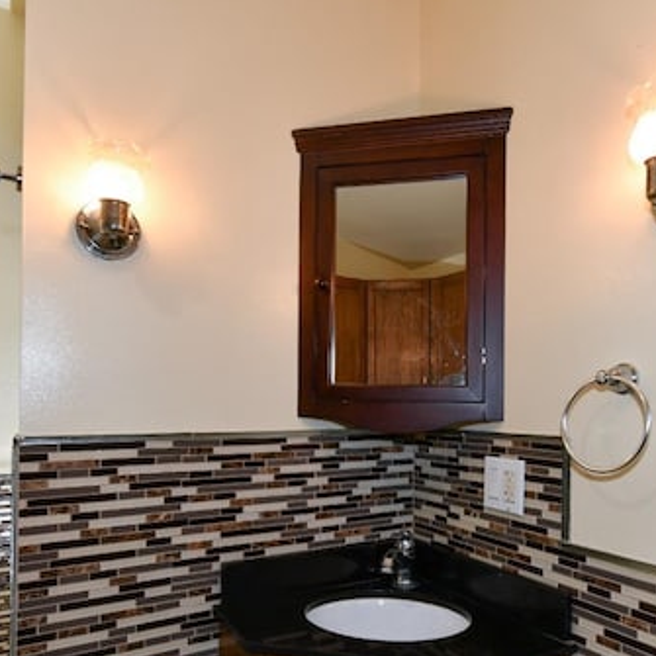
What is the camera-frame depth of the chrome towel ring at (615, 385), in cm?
110.4
